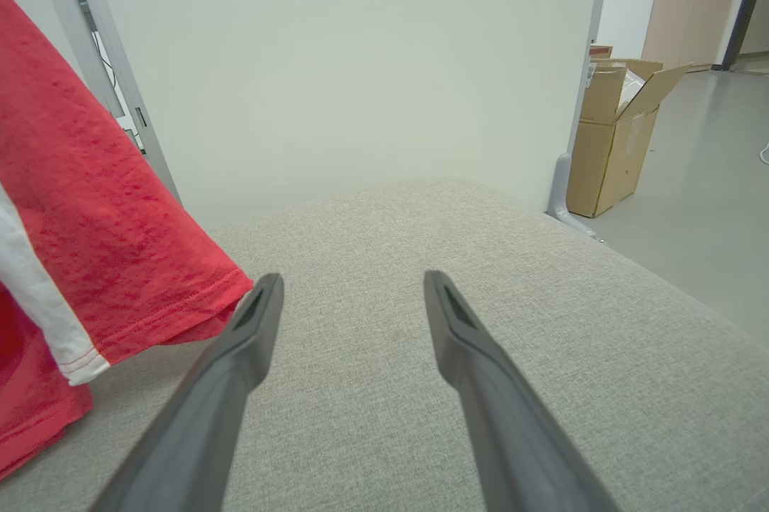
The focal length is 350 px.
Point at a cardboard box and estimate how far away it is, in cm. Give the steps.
Location: (614, 130)
Edge pixels: (599, 214), (643, 60)
Apparent span = √((643 − 599)² + (214 − 60)²) = 160 px
Actual span ≈ 43.8 cm
Distance = focal length × actual span ÷ apparent span = 350 × 43.8 ÷ 160 = 95.8 cm
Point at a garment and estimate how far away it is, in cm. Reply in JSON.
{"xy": [57, 271], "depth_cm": 19.3}
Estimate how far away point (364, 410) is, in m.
0.21
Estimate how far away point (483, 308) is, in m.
0.27
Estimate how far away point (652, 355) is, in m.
0.23
